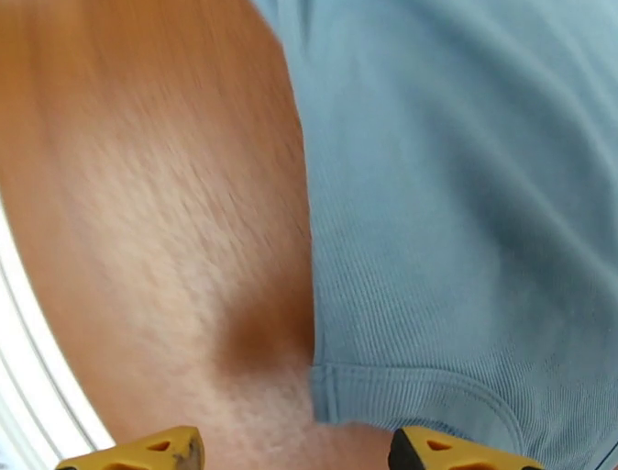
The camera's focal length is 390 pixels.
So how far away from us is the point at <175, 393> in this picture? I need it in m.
0.129 metres

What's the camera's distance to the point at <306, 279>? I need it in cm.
12.4 centimetres

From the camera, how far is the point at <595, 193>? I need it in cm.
11.6 centimetres

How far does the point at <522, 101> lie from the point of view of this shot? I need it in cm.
11.4 centimetres

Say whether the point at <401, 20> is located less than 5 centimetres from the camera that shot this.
no

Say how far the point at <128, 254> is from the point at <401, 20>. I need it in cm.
12.4 centimetres

